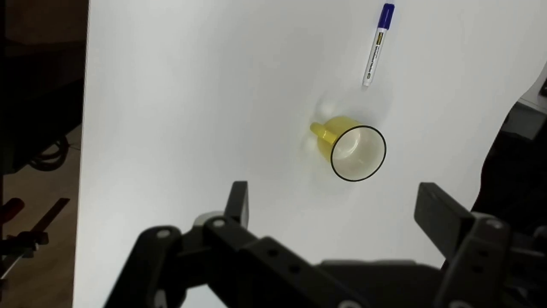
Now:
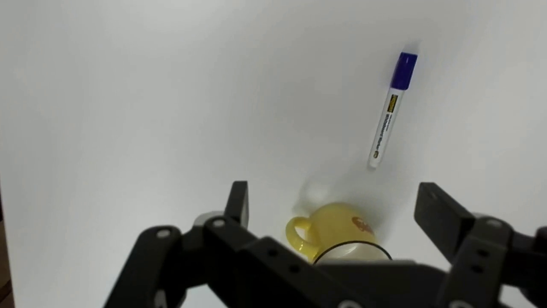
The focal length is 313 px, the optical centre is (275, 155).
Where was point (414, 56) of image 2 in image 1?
[393, 6]
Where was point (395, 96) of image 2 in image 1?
[381, 33]
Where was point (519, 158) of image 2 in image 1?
[456, 83]
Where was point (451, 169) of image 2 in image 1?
[415, 89]
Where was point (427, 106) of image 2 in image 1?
[400, 42]
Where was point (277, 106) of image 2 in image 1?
[303, 37]
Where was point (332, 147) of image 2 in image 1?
[339, 71]
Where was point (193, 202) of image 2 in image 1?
[238, 113]
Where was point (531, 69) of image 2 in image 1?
[462, 19]
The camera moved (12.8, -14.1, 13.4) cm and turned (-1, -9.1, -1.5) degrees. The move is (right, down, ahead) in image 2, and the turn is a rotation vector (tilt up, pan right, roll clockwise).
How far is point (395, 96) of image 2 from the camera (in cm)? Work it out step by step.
Same point in image 1: (381, 33)
Lens distortion: small
Corrected for the turn = (381, 33) rotated by (1, 9.1, 1.5) degrees = (445, 21)
Shift in y = 21 - 96 = -75 px
Pixels from centre = 21 - 155 = -134 px
Depth = (focal length * move down - pixels from centre * move ahead) / shift = (313 * (-14.1) - (-134) * 13.4) / (-75) = (-4413.3 - (-1795.6)) / (-75) = -2617.7 / (-75) = 34.9 cm
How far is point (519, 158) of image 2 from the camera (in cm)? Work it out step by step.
Same point in image 1: (456, 83)
Lens distortion: small
Corrected for the turn = (456, 83) rotated by (1, 9.1, 1.5) degrees = (533, 74)
Shift in y = 74 - 158 = -84 px
Pixels from centre = 74 - 155 = -81 px
Depth = (focal length * move down - pixels from centre * move ahead) / shift = (313 * (-14.1) - (-81) * 13.4) / (-84) = (-4413.3 - (-1085.4)) / (-84) = -3327.9 / (-84) = 39.6 cm
